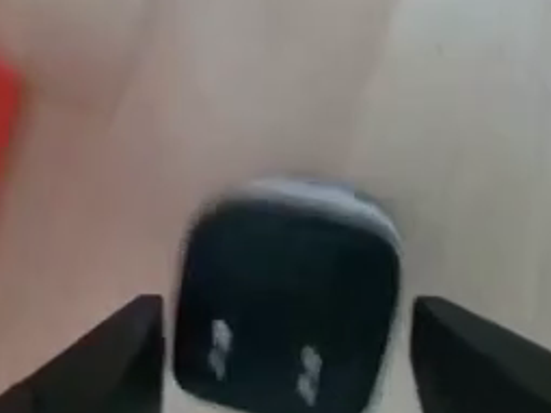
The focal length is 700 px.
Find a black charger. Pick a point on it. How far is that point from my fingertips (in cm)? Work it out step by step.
Where the fingertips would meet: pixel (286, 320), depth ≈ 11.0 cm
Black charger: pixel (292, 318), depth ≈ 10.2 cm
Forward = object depth − fingertip depth = 10.2 − 11.0 = -0.8 cm
Right of the fingertips ≈ 0.0 cm
Down from the fingertips ≈ -0.2 cm
Straight-line distance = √(forward² + right² + down²) = √((-0.8)² + 0.0² + (-0.2)²) = 0.8 cm
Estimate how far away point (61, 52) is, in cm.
13.7
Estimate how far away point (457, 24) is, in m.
0.121
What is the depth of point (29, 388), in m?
0.074
